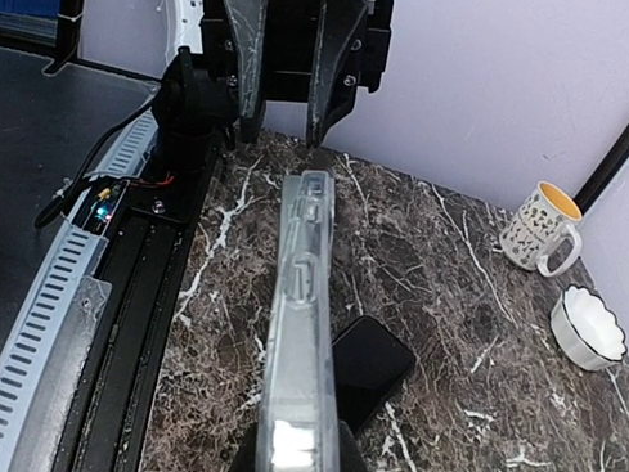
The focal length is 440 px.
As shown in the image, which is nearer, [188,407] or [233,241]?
[188,407]

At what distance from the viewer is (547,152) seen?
0.76m

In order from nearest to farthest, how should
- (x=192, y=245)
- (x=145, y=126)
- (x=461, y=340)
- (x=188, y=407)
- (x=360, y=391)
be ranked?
(x=188, y=407) → (x=360, y=391) → (x=192, y=245) → (x=461, y=340) → (x=145, y=126)

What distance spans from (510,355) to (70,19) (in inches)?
30.60

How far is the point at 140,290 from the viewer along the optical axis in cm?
37.4

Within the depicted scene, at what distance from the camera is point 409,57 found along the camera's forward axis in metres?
0.64

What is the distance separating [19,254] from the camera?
0.34 meters

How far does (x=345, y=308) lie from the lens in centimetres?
45.7

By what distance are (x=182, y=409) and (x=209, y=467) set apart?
0.165 ft

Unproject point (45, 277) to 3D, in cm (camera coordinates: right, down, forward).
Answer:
(-23.7, 3.9, 33.9)

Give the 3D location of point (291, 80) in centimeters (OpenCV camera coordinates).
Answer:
(-1.2, -8.4, 22.8)

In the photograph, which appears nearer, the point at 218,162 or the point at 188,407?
the point at 188,407

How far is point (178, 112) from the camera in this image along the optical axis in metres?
0.41

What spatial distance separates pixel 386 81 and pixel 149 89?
1.226 ft

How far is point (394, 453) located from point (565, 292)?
371mm

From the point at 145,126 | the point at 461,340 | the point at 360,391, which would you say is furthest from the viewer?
the point at 145,126

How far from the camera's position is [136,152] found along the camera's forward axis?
502mm

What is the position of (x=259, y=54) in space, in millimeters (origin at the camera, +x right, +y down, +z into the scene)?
(-23, -76, 172)

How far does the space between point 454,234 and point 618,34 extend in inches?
18.85

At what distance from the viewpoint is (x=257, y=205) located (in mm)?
520

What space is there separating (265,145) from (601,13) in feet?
2.01

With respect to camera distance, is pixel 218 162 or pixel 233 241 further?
pixel 218 162

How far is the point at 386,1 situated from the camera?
208 millimetres
